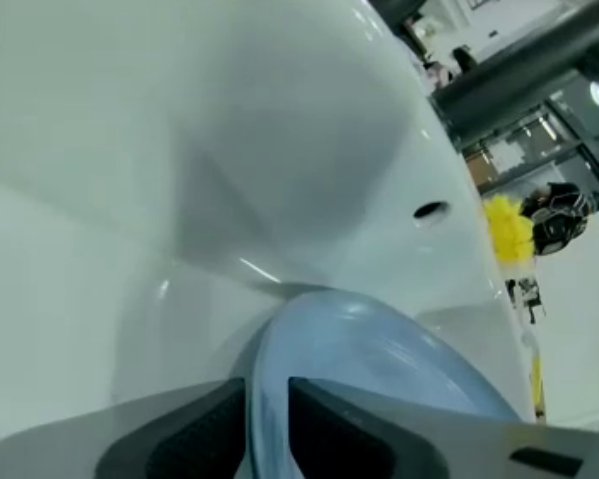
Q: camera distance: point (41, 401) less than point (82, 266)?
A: Yep
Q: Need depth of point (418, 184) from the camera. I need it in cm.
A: 13.3
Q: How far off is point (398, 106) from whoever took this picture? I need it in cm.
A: 10.2
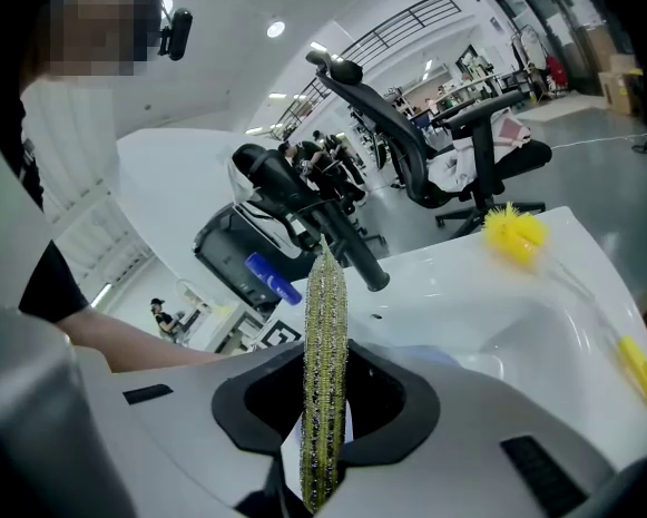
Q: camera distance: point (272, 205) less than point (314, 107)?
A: Yep
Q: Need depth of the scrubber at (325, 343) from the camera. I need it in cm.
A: 7.4
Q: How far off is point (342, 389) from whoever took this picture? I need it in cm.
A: 6.8
